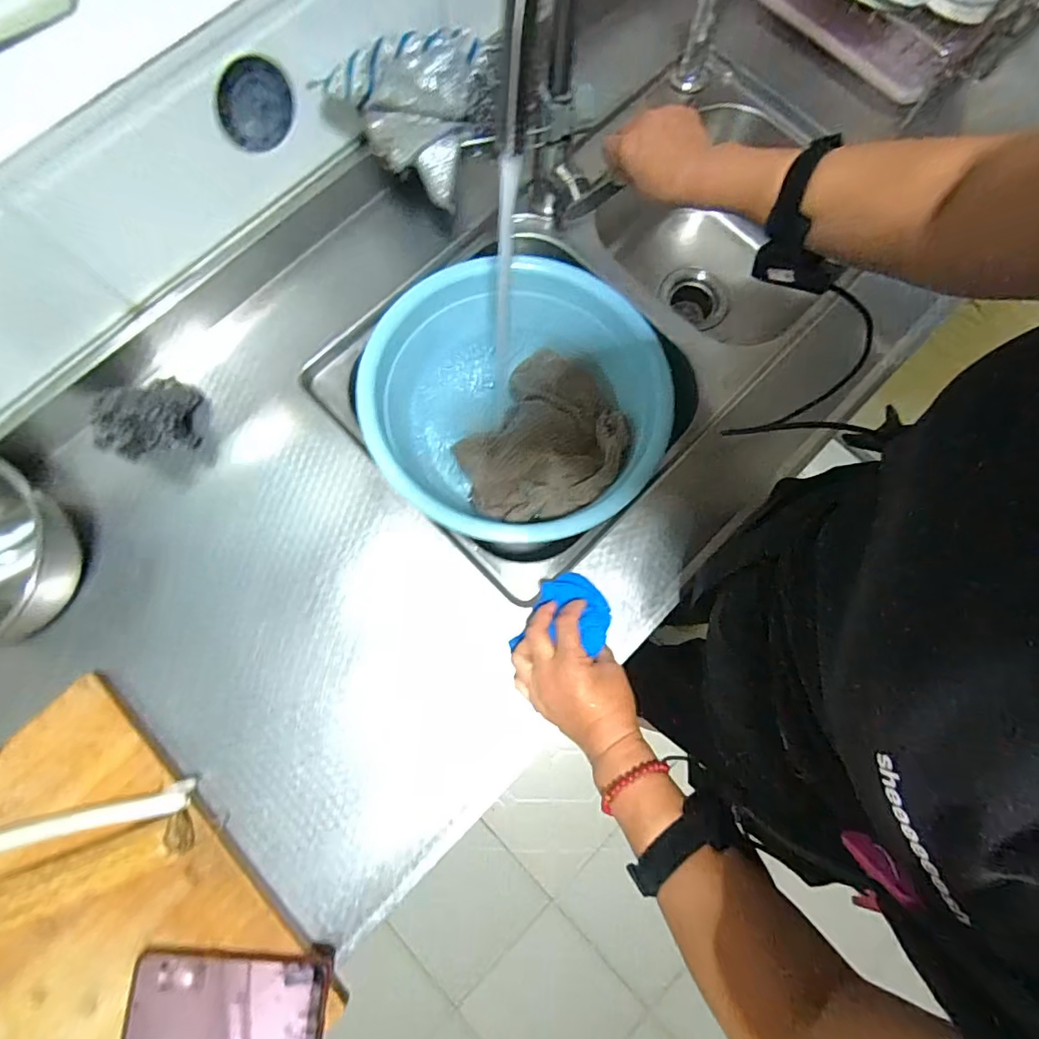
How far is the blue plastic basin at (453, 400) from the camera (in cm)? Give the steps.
Edge pixels: (354, 400), (675, 400)
Actual span ≈ 39.6 cm
Apparent span = 675 - 354 = 321 px
Focal length ≈ 510 px
Depth = focal length × actual span / apparent span = 510 × 39.6 / 321 = 62.9 cm
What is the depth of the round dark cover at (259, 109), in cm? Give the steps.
Edge pixels: (253, 54), (253, 153)
Actual span ≈ 9.2 cm
Apparent span = 153 - 54 = 99 px
Depth = focal length × actual span / apparent span = 510 × 9.2 / 99 = 47.4 cm
